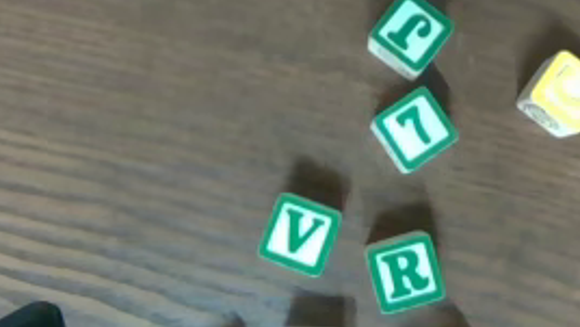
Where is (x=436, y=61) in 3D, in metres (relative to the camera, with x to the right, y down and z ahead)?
(0.076, -0.052, 0.354)

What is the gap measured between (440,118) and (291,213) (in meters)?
0.081

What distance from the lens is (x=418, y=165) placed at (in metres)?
0.323

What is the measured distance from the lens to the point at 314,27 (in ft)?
1.181

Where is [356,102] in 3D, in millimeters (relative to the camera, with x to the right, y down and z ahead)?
(34, -31, 356)

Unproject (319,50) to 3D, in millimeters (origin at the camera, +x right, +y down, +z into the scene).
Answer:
(16, -58, 359)

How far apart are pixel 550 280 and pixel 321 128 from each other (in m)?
0.138

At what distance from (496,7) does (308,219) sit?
0.148 metres

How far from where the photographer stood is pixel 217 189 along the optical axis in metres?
0.360

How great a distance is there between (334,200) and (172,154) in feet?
0.274

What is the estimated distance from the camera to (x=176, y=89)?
1.194 ft

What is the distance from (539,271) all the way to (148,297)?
0.193m

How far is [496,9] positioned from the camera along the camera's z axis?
0.353m

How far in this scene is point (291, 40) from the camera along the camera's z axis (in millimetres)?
360

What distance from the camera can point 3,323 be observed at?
0.094 metres

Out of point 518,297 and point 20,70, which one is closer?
point 518,297

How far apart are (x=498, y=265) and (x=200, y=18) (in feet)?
0.643

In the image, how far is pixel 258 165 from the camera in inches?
14.13

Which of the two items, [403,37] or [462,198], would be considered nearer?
[403,37]

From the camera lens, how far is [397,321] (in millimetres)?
349
